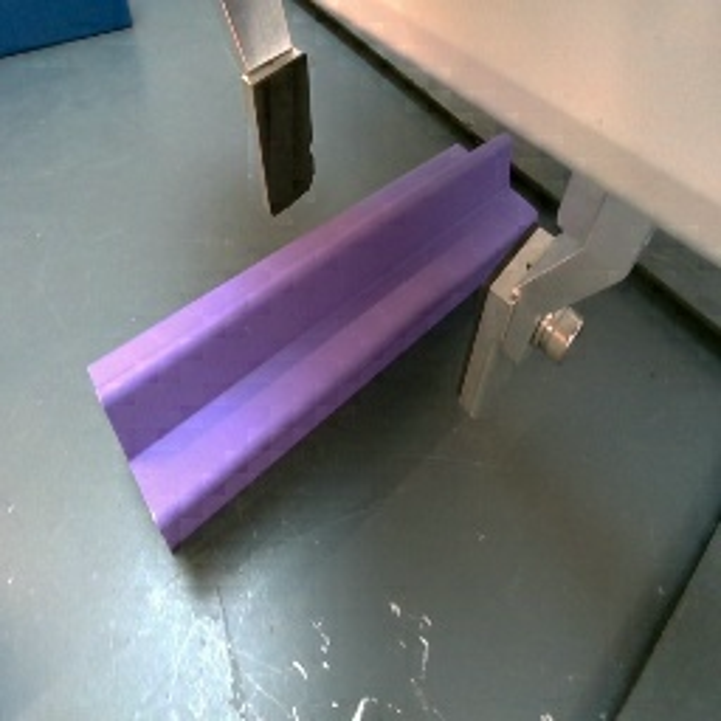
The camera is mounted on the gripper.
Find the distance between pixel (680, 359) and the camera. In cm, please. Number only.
17.3
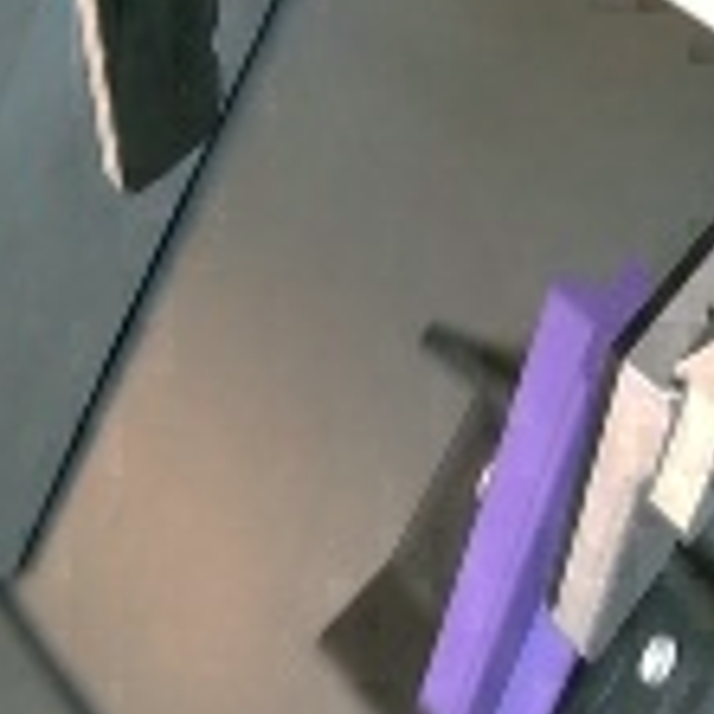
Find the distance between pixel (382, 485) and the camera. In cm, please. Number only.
40.7
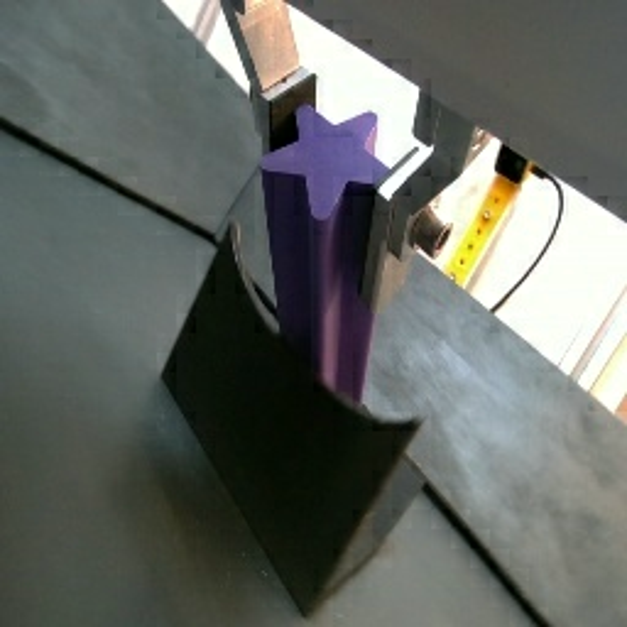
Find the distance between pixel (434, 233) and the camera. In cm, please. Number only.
10.4
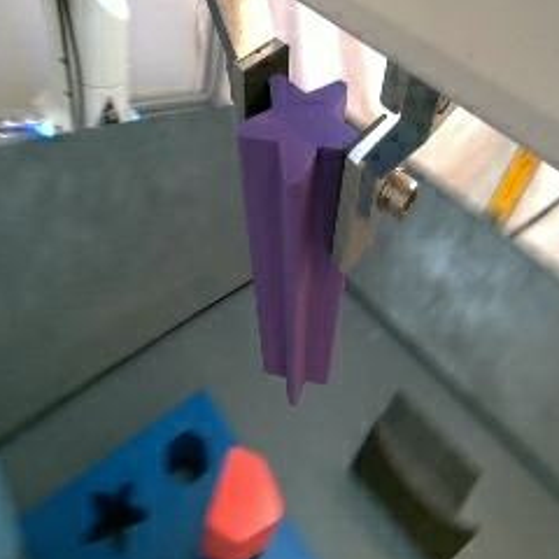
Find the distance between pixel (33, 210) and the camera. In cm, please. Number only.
37.4
